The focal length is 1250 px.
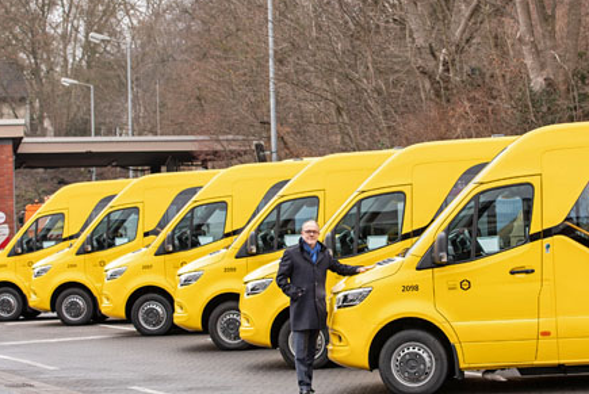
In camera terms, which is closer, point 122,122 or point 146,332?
point 146,332

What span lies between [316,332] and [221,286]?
200 inches

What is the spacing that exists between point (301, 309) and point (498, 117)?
52.4 ft

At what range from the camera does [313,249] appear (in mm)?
12076

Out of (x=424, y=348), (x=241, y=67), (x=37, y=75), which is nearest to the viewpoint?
(x=424, y=348)

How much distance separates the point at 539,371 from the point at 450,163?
3.40 metres

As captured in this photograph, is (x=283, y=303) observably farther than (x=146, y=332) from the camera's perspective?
No

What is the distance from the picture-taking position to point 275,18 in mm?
35310

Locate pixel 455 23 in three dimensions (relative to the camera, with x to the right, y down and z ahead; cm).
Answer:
(409, -440, 3153)

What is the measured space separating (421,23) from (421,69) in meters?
1.16

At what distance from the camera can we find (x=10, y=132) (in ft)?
121

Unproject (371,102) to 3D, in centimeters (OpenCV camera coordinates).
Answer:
(203, -249, 3274)

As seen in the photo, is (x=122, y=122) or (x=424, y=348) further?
(x=122, y=122)

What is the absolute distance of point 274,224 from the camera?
16717mm

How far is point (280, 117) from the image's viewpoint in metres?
39.5

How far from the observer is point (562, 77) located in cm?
2532

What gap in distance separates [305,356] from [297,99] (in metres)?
25.3

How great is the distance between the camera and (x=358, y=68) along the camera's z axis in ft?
109

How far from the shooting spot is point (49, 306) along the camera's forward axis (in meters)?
23.3

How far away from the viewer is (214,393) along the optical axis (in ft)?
42.4

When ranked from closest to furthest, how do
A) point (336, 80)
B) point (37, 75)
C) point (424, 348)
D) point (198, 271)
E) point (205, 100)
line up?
1. point (424, 348)
2. point (198, 271)
3. point (336, 80)
4. point (205, 100)
5. point (37, 75)

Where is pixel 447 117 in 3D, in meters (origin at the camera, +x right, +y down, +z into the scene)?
(3.42, -1.79, 27.82)

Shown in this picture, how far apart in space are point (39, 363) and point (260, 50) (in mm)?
22504
